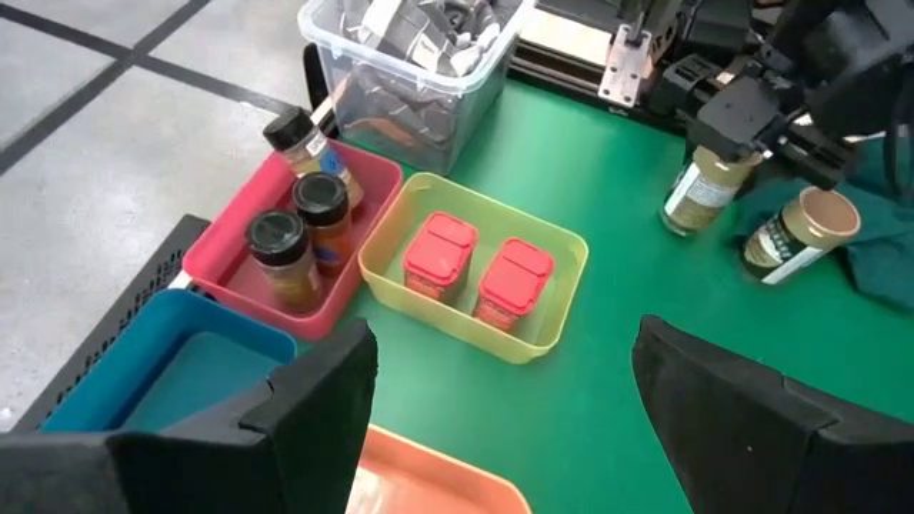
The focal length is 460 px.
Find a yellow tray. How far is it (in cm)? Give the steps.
Pixel: (430, 193)
Opposite edges: (443, 330), (501, 204)
Size in pixels = √((501 - 443)² + (330 - 204)²) = 139 px
True size ≈ 13.4 cm
Depth = focal length × true size / size in pixels = 460 × 13.4 / 139 = 44.3 cm
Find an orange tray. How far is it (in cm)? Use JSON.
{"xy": [414, 480], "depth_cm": 36.7}
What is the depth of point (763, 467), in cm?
6.6
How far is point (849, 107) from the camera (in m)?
0.302
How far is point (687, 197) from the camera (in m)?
0.488
